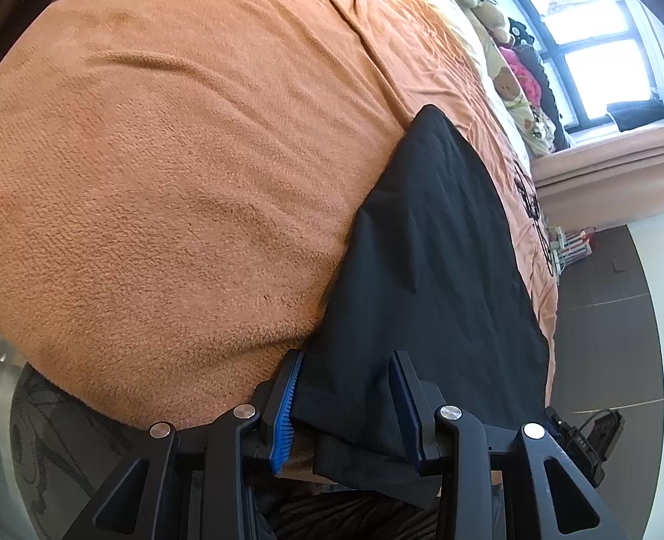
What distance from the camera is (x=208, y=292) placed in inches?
3.56

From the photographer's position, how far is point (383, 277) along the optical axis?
5.64 inches

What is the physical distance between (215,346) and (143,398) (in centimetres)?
3.1

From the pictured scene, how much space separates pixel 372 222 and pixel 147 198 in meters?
0.112

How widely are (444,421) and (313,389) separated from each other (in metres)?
0.050

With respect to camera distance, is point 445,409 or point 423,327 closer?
point 445,409

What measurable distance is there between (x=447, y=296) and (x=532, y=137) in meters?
1.708

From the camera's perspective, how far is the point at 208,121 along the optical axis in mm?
103

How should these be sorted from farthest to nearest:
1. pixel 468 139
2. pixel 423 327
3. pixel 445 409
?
pixel 468 139, pixel 423 327, pixel 445 409

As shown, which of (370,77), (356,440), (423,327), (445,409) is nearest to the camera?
(445,409)

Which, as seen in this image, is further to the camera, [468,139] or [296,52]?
[468,139]

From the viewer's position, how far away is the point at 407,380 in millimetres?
90

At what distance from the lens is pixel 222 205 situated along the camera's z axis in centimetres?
10.1

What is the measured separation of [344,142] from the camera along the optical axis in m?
0.168

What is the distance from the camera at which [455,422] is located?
2.58 inches

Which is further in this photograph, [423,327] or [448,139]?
[448,139]

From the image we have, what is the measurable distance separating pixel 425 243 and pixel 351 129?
0.297 feet

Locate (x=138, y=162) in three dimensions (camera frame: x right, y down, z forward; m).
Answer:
(-0.068, -0.038, 0.079)

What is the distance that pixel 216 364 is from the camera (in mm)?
87

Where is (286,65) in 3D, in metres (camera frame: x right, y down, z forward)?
(-0.030, -0.132, 0.150)

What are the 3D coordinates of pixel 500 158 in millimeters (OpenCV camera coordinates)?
(351, -241, 499)

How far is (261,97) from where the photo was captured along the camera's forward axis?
0.129 m
